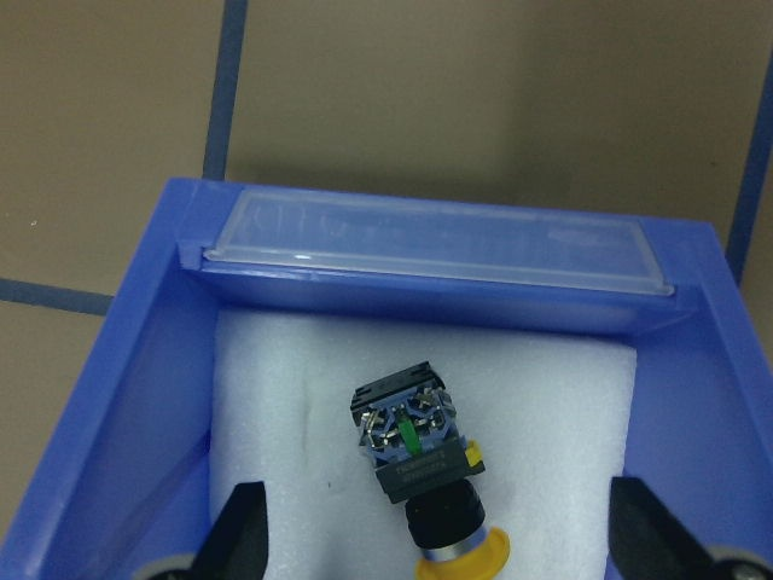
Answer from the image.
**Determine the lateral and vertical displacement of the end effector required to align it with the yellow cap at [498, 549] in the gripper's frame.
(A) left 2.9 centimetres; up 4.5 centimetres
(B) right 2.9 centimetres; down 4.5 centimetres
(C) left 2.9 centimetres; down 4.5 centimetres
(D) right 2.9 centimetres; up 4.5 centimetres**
B

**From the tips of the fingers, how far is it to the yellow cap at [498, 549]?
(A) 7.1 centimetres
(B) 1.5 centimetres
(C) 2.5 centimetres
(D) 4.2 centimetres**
A

